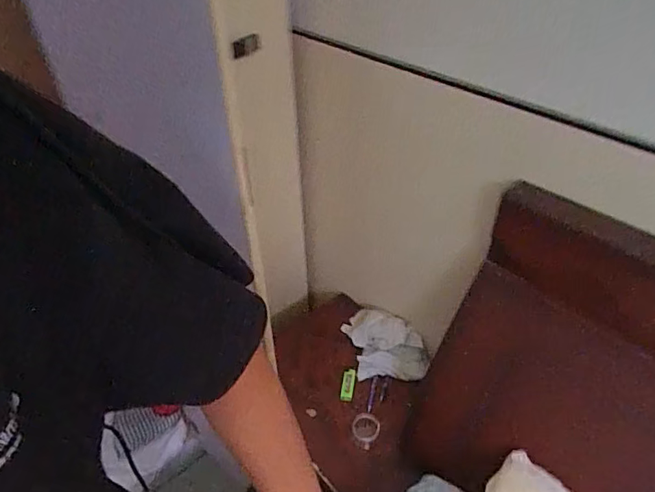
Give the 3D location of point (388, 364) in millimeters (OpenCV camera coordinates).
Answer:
(129, 252, 1024)

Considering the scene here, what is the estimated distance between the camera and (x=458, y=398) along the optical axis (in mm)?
879

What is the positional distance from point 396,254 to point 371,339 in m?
0.201

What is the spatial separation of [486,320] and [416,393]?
245mm

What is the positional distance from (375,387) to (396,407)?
0.202ft

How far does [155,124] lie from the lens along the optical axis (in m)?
0.512

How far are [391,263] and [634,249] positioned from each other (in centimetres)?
48.8

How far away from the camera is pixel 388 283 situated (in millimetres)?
1081

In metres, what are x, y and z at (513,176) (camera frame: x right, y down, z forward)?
(0.278, -0.104, 0.716)

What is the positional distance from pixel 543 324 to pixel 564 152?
27.2cm

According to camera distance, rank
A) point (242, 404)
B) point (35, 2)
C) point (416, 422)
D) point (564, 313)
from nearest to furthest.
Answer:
point (242, 404)
point (35, 2)
point (564, 313)
point (416, 422)

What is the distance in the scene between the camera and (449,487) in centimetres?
80.1

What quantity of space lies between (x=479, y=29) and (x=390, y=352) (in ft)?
2.367

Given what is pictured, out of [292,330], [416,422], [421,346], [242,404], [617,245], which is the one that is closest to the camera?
[242,404]

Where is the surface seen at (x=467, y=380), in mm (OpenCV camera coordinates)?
(255, 244, 872)

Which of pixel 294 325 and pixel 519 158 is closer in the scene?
pixel 519 158

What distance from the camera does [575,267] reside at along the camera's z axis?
2.317ft

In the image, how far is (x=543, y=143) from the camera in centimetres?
66.3

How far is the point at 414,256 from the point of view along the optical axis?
99.7 centimetres

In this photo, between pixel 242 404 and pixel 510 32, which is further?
pixel 510 32

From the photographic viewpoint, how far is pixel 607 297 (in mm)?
685

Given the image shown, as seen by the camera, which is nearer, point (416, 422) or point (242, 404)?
point (242, 404)

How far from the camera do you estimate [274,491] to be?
0.420 metres
